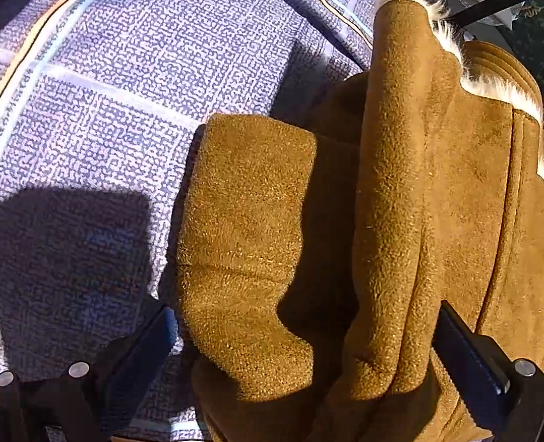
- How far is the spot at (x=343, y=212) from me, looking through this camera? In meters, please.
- 0.119 m
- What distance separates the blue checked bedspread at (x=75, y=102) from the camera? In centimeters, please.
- 11.7 cm
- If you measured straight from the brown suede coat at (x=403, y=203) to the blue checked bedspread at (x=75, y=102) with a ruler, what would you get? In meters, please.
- 0.145 m
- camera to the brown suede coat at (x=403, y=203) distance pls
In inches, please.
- 3.4 in
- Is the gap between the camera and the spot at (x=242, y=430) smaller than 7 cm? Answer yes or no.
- No
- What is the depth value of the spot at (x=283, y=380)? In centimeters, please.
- 9.7 cm
